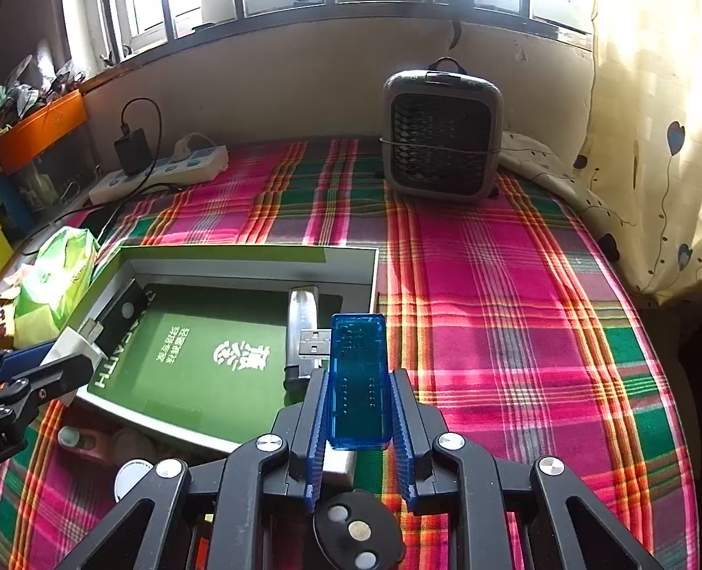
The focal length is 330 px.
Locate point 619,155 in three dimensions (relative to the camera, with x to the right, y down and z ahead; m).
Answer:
(0.390, -0.194, 0.338)

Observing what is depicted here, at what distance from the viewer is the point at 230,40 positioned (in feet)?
1.26

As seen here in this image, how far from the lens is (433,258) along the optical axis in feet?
0.87

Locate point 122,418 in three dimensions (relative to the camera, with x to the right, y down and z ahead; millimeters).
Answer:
(-128, 73, 141)

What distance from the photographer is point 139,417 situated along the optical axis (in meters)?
0.18

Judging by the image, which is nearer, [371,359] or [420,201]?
[371,359]

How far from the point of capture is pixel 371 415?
4.14 inches

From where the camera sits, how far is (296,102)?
45.7 centimetres

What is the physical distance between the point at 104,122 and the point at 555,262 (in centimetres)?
78.7

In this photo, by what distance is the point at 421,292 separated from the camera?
242mm

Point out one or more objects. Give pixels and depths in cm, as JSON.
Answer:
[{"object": "blue USB stick", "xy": [359, 382], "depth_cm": 11.2}]

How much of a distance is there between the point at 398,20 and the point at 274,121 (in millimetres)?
253

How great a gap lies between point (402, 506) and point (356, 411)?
79 millimetres

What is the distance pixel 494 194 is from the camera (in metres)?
0.34

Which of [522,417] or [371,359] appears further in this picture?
[522,417]

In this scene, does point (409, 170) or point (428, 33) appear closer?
point (409, 170)

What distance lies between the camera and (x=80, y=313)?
0.21m

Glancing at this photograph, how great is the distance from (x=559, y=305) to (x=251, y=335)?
0.23 metres
